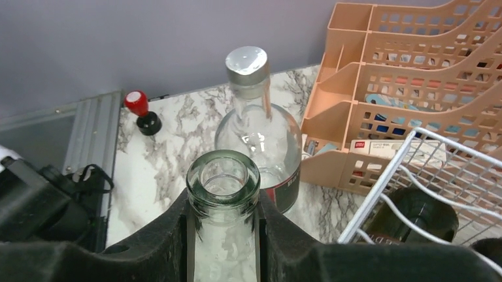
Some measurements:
**Question:** If someone at the camera is told to take the rightmost of the two, which do they pick, the bottle near column 257, row 132 or the red-topped stopper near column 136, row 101?
**Answer:** the bottle

**Question:** If someone who confuses left with right were asked to point at the object on the right here, which would they point at, the red-topped stopper or the bottle near column 257, row 132?
**Answer:** the red-topped stopper

**Question:** With view-space z negative in front of the camera, would the red-topped stopper or the bottle near column 257, row 132 have a z of smaller magnitude? Answer the red-topped stopper or the bottle near column 257, row 132.
**Answer:** the bottle

**Question:** Raising the minimum range of a depth filter until one of the red-topped stopper or the bottle near column 257, row 132 is dropped, which goes first?
**Answer:** the bottle

